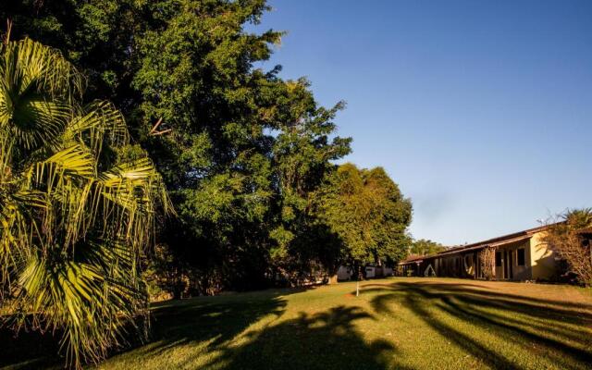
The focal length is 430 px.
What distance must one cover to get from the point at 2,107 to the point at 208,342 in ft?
25.2

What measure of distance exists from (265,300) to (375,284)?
8373 millimetres

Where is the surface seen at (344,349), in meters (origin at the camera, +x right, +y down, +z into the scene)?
(1.04, 3.52, 9.27)

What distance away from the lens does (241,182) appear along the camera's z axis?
18.0m

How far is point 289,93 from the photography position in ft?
94.0

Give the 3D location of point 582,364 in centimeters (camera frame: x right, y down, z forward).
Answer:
(465, 292, 702)

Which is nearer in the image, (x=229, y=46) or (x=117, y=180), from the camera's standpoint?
(x=117, y=180)

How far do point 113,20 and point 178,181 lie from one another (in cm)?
561

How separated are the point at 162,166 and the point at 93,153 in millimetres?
9378

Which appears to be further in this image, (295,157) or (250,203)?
(295,157)

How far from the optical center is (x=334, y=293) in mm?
21156

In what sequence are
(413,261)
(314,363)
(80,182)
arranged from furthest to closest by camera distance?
(413,261) > (314,363) > (80,182)

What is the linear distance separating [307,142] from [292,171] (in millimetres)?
1985

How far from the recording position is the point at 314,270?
3594cm

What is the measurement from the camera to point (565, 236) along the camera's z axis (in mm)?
21609

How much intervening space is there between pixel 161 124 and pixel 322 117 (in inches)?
599

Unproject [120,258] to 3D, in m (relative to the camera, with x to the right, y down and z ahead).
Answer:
(-2.23, 0.94, 5.51)

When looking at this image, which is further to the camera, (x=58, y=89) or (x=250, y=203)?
(x=250, y=203)

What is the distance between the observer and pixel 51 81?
203 inches

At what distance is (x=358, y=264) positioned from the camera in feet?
90.4

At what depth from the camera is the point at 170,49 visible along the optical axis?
13258mm

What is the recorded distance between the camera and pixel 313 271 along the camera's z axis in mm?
36281

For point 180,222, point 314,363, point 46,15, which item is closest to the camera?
point 314,363
